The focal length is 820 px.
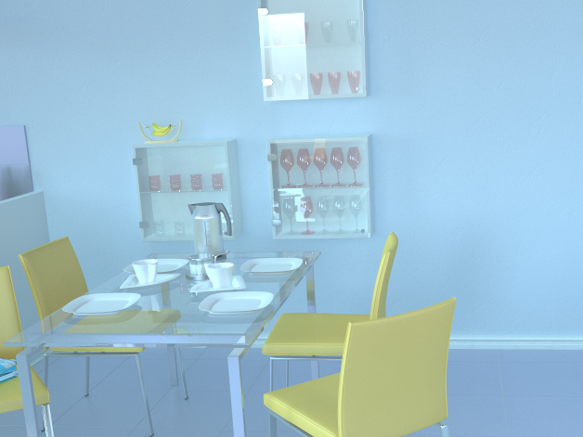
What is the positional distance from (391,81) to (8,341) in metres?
2.04

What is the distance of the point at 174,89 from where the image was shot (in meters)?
3.90

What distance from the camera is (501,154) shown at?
144 inches

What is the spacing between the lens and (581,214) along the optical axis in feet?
11.9

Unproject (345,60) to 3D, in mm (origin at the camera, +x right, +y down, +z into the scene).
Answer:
(233, -672, 3557)

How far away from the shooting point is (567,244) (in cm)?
366

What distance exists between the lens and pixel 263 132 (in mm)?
3848

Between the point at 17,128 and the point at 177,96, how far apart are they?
82cm

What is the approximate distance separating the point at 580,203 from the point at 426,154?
72 centimetres

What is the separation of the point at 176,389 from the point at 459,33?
197cm

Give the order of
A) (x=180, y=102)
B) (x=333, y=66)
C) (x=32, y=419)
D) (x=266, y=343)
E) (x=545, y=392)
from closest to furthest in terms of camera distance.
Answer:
(x=32, y=419)
(x=266, y=343)
(x=545, y=392)
(x=333, y=66)
(x=180, y=102)

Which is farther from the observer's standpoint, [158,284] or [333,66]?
[333,66]

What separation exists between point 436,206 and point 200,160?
1.09 metres

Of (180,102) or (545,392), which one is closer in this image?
(545,392)

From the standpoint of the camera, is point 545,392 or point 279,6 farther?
point 279,6

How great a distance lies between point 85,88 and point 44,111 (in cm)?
25

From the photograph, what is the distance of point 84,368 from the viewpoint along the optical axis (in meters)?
3.89

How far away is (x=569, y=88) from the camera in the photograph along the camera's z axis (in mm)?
3541

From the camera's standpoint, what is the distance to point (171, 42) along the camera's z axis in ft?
12.7

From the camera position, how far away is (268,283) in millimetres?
2894

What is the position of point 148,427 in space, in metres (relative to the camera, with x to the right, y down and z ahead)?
(-0.53, 0.78, 3.08)

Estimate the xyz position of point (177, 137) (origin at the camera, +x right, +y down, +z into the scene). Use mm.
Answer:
(-533, -377, 3936)

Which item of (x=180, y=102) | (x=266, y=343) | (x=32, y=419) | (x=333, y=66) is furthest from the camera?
(x=180, y=102)
